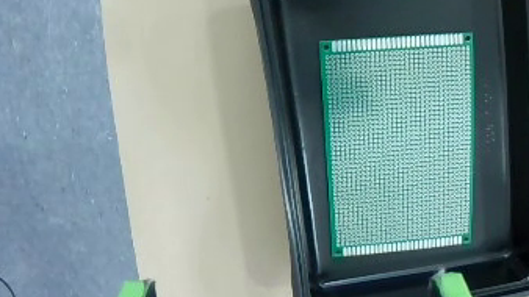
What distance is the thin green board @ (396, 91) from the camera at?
Close to 28.4 cm.
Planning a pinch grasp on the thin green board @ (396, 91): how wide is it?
Something like 7.9 cm.
